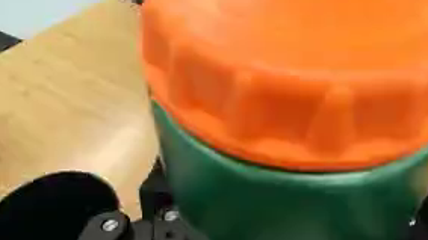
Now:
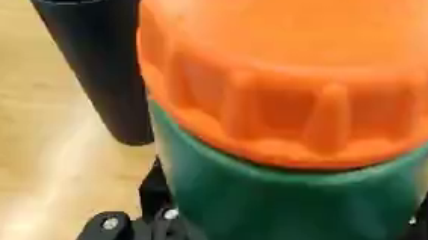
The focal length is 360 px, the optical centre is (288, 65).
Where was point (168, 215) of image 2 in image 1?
on the gripper
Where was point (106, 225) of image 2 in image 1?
on the gripper
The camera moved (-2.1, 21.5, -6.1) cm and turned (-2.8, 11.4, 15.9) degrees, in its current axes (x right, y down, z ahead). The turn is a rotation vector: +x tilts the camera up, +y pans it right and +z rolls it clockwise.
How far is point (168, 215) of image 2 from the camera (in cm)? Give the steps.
Same point in image 1: it moves with the camera, so can't triangulate
Estimated depth ~ 12.0 cm
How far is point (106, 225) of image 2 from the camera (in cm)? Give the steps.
Same point in image 1: it moves with the camera, so can't triangulate
Estimated depth ~ 11.9 cm
